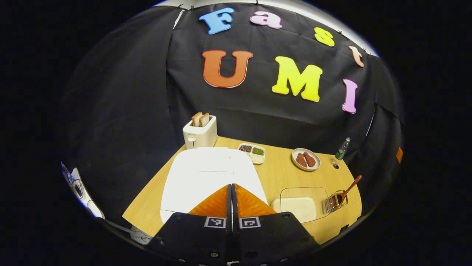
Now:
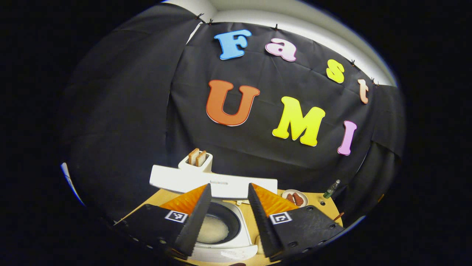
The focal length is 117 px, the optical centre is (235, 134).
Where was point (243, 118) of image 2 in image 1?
[240, 78]
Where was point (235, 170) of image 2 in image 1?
[241, 132]
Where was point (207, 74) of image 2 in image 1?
[199, 48]
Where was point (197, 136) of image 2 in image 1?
[199, 103]
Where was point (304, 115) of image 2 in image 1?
[300, 72]
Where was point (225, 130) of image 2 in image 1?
[225, 92]
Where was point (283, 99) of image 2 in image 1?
[277, 58]
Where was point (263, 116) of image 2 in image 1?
[259, 75]
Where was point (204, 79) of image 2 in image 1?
[196, 52]
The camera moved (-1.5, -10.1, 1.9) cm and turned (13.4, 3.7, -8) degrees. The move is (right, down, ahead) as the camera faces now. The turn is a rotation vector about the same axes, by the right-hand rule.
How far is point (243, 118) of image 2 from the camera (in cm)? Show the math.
Match in image 1: (240, 78)
Lens distortion: too large to triangulate
Depth ~ 67.0 cm
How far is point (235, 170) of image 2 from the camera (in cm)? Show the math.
Match in image 1: (241, 132)
Lens distortion: too large to triangulate
Depth ~ 72.4 cm
